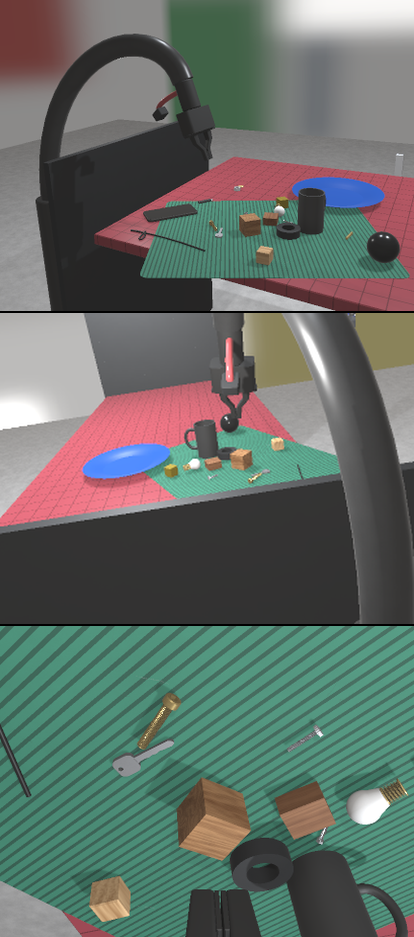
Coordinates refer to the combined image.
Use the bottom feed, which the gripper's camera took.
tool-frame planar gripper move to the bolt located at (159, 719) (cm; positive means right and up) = [-3.5, 2.7]
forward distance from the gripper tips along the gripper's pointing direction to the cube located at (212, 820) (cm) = 16.0
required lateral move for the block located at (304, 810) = right
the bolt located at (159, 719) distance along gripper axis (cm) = 16.6
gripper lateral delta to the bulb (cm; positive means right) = 13.8
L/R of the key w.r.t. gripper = left
